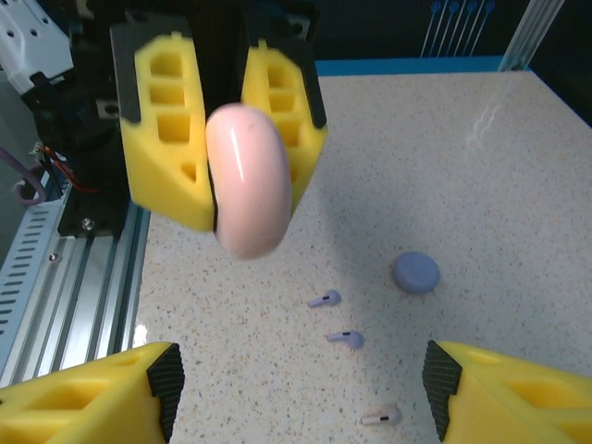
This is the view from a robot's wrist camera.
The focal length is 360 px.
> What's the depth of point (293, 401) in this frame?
The camera sees point (293, 401) at a depth of 32.0cm.
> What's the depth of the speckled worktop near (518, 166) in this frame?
The camera sees the speckled worktop near (518, 166) at a depth of 53.6cm.
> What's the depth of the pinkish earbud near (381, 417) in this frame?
The camera sees the pinkish earbud near (381, 417) at a depth of 31.0cm.
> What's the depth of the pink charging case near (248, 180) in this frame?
The camera sees the pink charging case near (248, 180) at a depth of 10.0cm.
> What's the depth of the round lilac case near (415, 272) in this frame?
The camera sees the round lilac case near (415, 272) at a depth of 38.9cm.
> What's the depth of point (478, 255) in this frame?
The camera sees point (478, 255) at a depth of 42.9cm.
